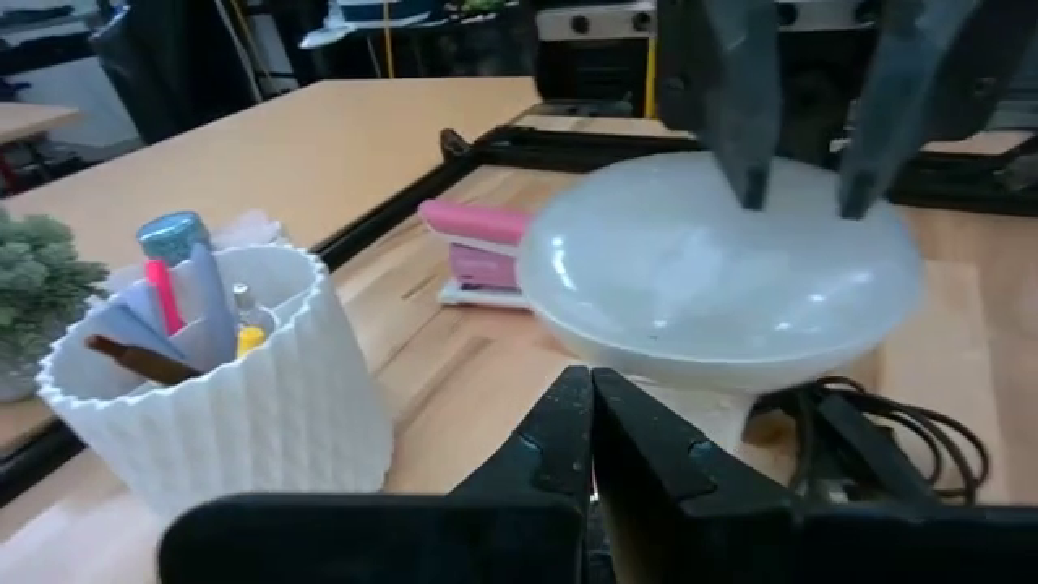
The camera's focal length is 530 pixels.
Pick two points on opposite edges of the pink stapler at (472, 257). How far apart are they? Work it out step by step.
True size ≈ 7.5 cm
Edges: (471, 304), (474, 207)
Size in the image = √((474 - 471)² + (304 - 207)²) = 97 px
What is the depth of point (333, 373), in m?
0.239
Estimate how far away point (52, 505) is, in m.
0.313
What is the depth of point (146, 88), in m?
1.400
